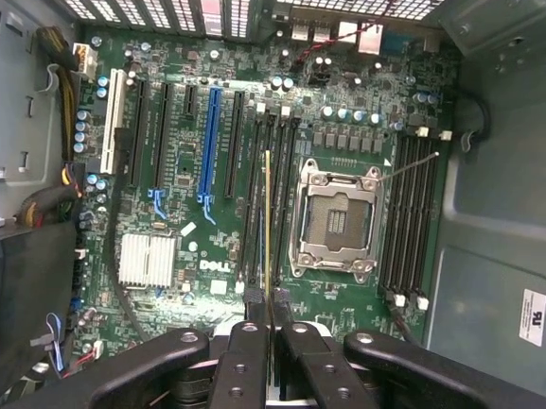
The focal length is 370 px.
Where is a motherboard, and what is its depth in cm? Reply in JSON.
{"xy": [322, 148], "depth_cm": 32.0}
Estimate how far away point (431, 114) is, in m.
0.322
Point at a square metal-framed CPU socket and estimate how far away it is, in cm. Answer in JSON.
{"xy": [334, 233], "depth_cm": 32.1}
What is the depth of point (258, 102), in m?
0.318
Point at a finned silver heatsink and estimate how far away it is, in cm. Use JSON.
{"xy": [147, 255], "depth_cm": 31.4}
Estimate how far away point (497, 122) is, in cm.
27.2
